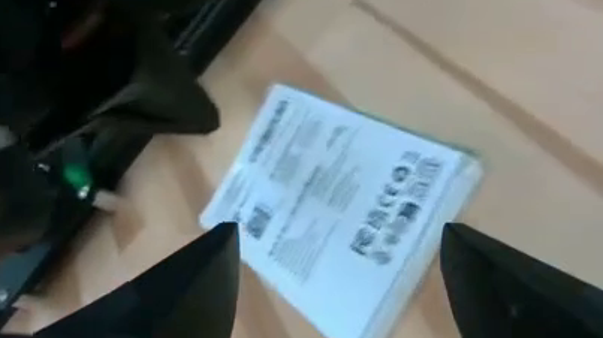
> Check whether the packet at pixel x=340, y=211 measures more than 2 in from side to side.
Yes.
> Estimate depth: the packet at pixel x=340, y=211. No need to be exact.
23 cm from the camera.
